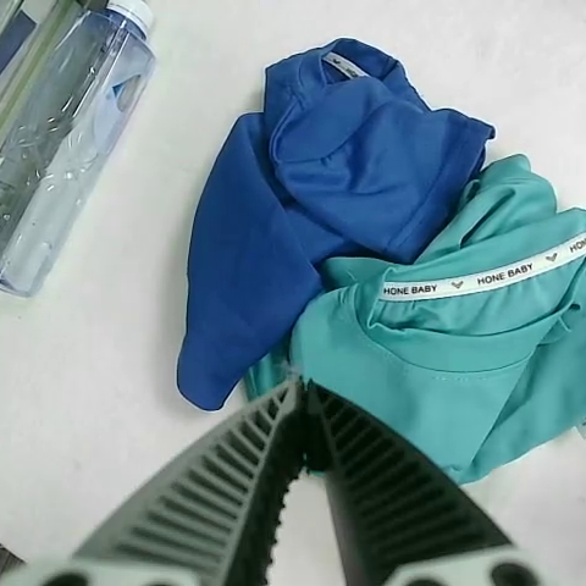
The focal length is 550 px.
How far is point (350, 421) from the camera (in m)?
0.116
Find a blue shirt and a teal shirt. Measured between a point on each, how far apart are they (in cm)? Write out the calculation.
Blue shirt: pixel (313, 208), depth ≈ 31.7 cm
Teal shirt: pixel (482, 354), depth ≈ 27.6 cm
Difference in the image plane ≈ 11.8 cm
Depth difference = 31.7 - 27.6 = 4.1 cm
Total distance = √(difference in the image plane² + depth difference²) = √(11.8² + 4.1²) = 12.5 cm
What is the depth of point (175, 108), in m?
0.421
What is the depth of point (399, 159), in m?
0.327
